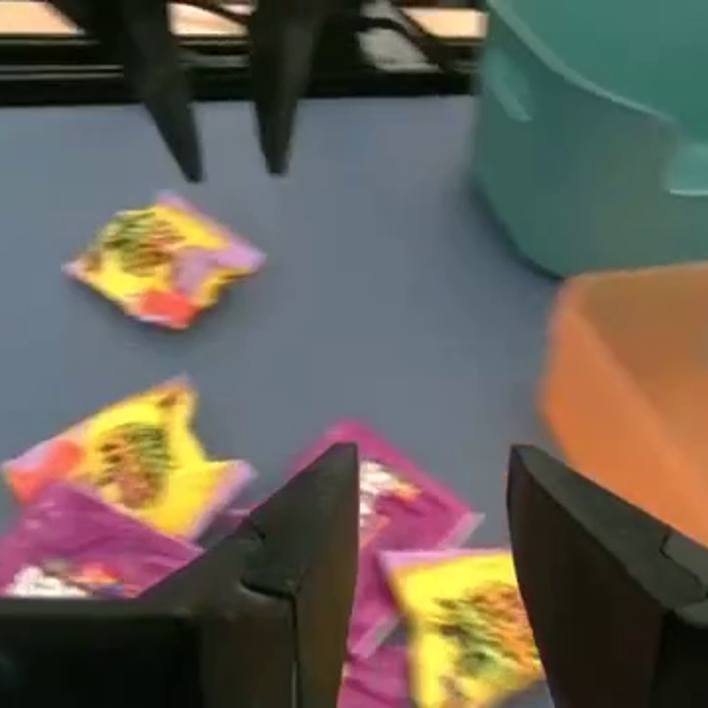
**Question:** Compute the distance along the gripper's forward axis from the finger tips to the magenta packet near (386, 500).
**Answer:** Roughly 5.0 inches.

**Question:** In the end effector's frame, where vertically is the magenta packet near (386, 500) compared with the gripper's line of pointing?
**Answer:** Down by 3.6 inches.

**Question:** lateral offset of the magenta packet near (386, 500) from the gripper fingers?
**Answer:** Left by 0.3 inches.

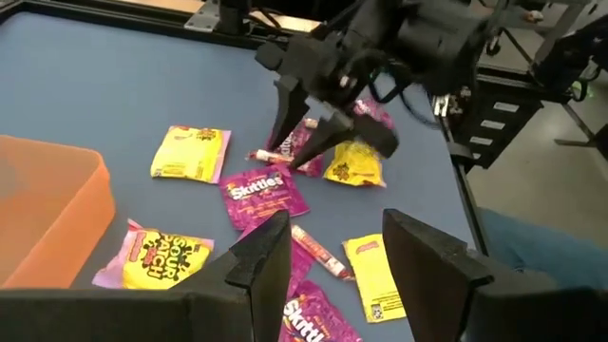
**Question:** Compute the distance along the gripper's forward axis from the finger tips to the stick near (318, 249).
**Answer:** Roughly 6.1 inches.

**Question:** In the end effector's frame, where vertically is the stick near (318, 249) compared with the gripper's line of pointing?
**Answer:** Down by 4.4 inches.

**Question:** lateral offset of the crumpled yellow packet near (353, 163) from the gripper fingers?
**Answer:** Right by 1.8 inches.

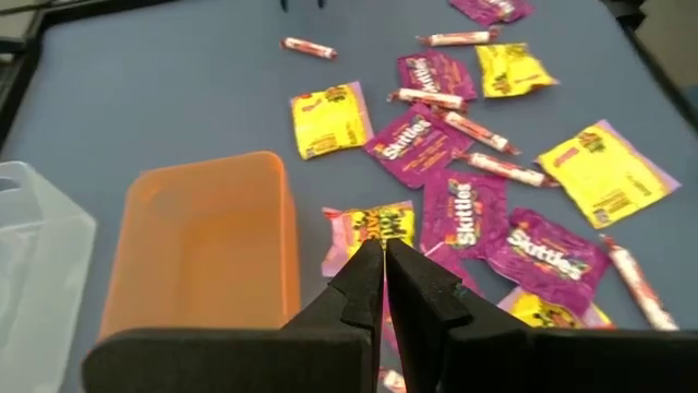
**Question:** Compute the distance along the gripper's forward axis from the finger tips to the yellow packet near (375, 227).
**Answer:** Roughly 6.6 inches.

